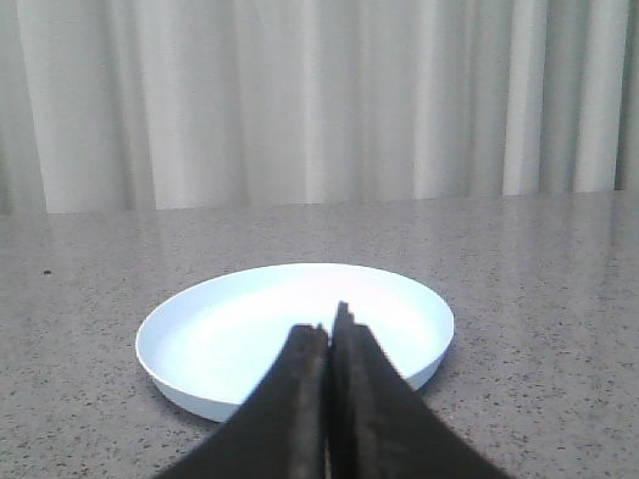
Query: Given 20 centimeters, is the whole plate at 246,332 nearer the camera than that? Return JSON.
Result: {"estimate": false}
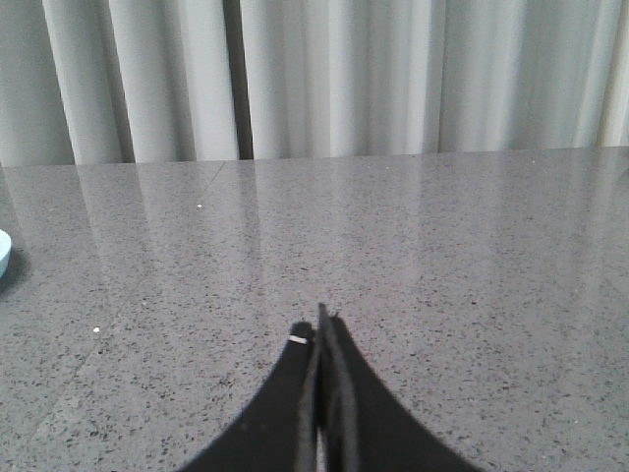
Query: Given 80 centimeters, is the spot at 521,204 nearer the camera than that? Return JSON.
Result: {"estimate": true}
